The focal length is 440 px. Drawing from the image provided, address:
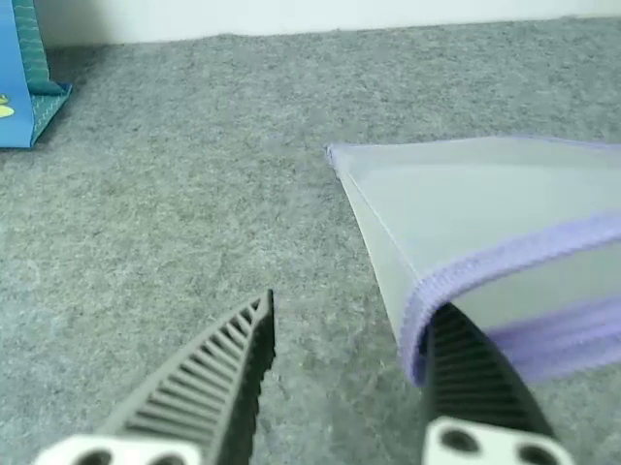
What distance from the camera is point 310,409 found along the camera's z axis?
0.716 feet

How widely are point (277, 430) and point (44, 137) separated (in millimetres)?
298

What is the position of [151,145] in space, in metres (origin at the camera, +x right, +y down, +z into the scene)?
(-0.121, -0.067, 0.340)

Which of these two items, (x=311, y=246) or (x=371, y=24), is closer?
(x=311, y=246)

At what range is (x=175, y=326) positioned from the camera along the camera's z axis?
249 millimetres

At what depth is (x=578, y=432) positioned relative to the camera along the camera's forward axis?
0.205m

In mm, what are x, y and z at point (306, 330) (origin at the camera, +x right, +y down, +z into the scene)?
(-1, 54, 242)

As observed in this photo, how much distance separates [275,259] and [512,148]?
6.73 inches

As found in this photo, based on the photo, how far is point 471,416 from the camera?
81 millimetres

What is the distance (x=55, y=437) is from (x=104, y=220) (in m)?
0.137

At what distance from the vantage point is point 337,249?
273 millimetres

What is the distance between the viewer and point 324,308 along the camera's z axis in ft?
0.820

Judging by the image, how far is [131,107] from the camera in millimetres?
370

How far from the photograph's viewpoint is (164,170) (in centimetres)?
32.4

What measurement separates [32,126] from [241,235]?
19.3 centimetres

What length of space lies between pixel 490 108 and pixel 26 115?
0.355m

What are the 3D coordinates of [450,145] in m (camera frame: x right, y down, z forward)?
(0.096, -0.059, 0.297)

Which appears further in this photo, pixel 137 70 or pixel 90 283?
pixel 137 70

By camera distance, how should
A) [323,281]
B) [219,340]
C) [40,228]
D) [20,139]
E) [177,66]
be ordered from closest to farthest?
[219,340], [323,281], [40,228], [20,139], [177,66]

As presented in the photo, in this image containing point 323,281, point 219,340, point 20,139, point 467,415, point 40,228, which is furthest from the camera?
point 20,139

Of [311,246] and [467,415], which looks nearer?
[467,415]

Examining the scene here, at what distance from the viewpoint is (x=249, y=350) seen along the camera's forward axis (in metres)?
0.104

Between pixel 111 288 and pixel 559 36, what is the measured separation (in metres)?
0.420
